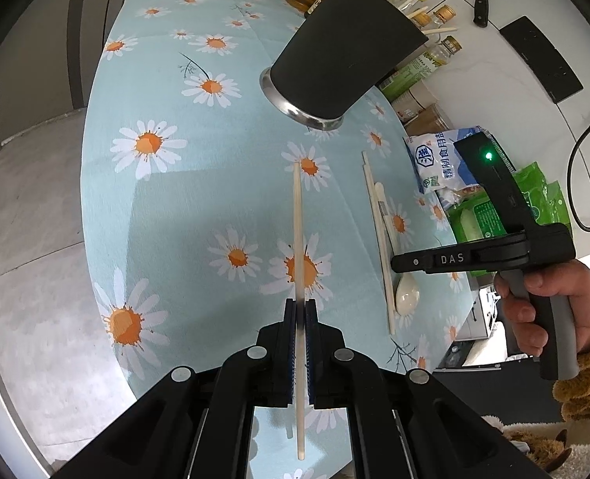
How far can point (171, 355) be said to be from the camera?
12.4cm

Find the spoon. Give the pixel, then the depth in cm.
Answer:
(407, 296), 23.1 cm

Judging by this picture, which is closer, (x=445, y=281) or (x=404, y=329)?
(x=404, y=329)

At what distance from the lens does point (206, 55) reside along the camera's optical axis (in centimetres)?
21.4

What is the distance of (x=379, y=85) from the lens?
1.320 feet

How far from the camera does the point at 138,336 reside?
0.385 feet

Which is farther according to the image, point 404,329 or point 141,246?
point 404,329

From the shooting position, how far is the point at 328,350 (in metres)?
0.083

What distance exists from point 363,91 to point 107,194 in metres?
0.267

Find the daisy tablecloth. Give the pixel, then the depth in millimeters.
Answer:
[175, 220], 152 millimeters

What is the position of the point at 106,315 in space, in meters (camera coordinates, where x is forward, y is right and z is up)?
(0.110, -0.116, -0.045)

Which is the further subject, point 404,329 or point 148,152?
point 404,329

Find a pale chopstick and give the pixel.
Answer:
(298, 239)

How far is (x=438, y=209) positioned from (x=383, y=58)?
27.5 centimetres

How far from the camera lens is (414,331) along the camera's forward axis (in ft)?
0.782

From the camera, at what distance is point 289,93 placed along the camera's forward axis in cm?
22.7

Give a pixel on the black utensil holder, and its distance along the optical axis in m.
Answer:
(340, 51), 0.171 m

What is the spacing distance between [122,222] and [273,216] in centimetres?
11.6

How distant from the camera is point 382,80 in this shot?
39.5cm

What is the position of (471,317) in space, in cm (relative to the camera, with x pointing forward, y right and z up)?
(145.3, 137.2, -60.4)
